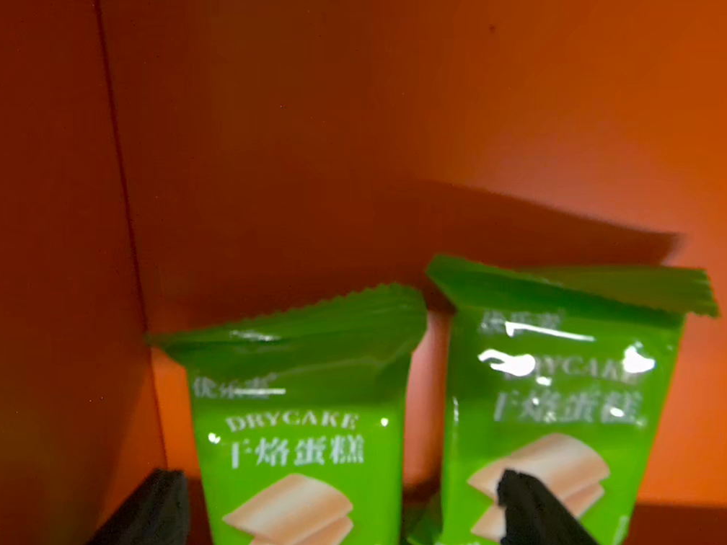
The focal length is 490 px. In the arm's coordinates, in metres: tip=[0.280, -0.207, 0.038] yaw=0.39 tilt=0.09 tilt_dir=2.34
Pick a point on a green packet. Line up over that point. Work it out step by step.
Green packet: at (299, 378)
Where the gripper would land: (346, 475)
Offset right in the picture ≈ -0.009 m
Offset up in the picture ≈ 0.022 m
Picture right, in the arm's axes = (cos(yaw), sin(yaw)) = (cos(0.39), sin(0.39)) = (0.925, 0.380)
Picture up, in the arm's axes = (-sin(yaw), cos(yaw)) = (-0.380, 0.925)
Move = offset right × picture right + offset up × picture up = -0.009 × (0.925, 0.380) + 0.022 × (-0.380, 0.925) = (-0.017, 0.017) m
Target = tip + move = (0.280, -0.207) + (-0.017, 0.017) = (0.263, -0.190) m
Distance to move = √((-0.017)² + 0.017²) = 0.024 m
Already lined up (within 0.02 m)? 0.024 ≥ 0.02, so no
